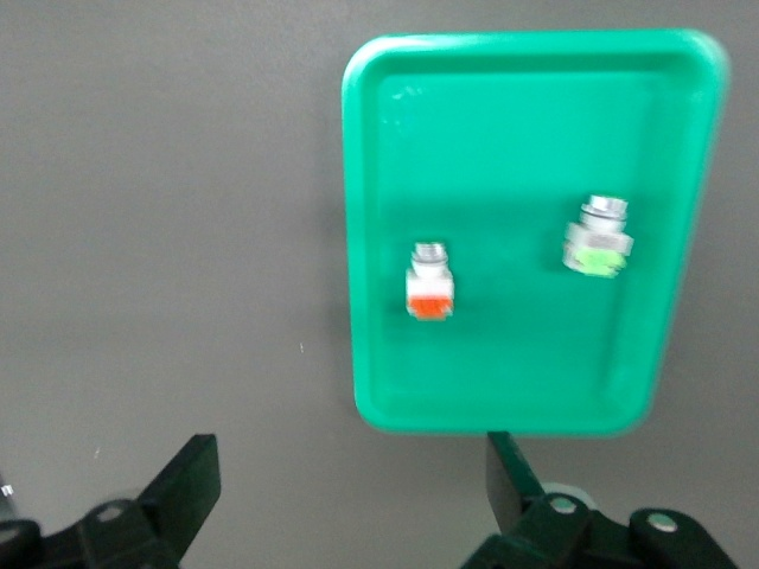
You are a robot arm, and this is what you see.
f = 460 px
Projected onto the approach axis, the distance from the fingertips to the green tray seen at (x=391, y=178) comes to 21.8 centimeters.
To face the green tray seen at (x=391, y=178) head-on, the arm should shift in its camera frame up.
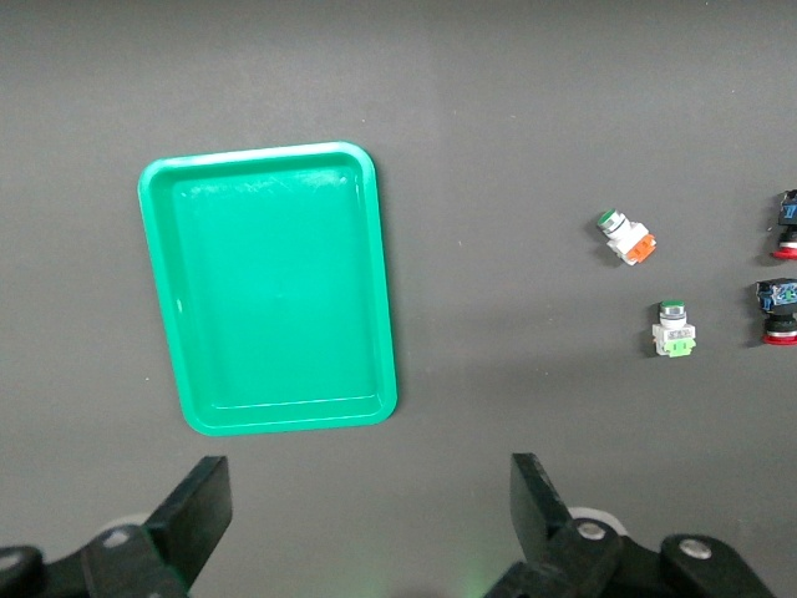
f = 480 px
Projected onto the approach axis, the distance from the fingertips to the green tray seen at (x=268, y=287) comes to 41.8 centimeters.
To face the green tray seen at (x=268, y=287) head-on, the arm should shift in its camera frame up.
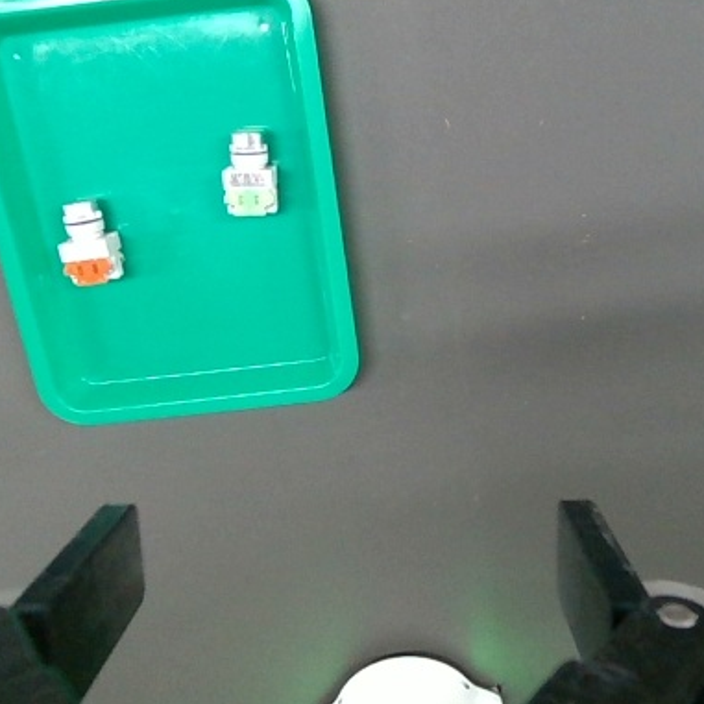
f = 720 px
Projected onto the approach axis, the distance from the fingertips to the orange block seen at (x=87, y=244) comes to 38.4 centimeters.
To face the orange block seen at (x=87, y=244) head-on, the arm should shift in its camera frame up.
